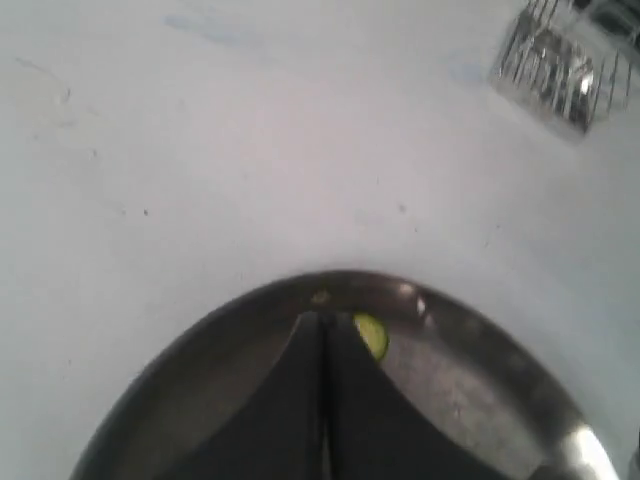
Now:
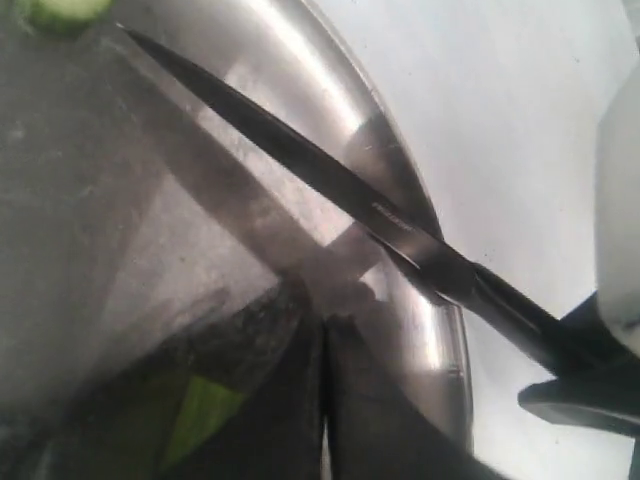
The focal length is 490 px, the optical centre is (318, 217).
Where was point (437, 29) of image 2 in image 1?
[562, 272]
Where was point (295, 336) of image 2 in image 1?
on the gripper
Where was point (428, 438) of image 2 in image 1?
on the gripper
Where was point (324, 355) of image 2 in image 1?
on the gripper
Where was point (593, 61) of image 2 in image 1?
out of view
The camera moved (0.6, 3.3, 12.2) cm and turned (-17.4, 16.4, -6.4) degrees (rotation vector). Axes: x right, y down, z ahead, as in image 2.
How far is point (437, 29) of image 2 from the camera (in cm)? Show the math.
Match in image 1: (562, 272)
Lens distortion: small
Without the rotation = (562, 272) rotated by (17.4, -16.4, 6.4) degrees = (406, 140)
Parallax in y = 140 - 29 = 111 px
Pixels from centre = 140 - 217 = -77 px
Depth = (focal length · move down - pixels from centre · move ahead) / parallax = (490 · 3.3 - (-77) · 12.2) / 111 = (1617 - (-939.4)) / 111 = 2556.4 / 111 = 23.0 cm
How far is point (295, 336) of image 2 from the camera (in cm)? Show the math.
Match in image 1: it moves with the camera, so can't triangulate
Estimated depth ≈ 10.1 cm
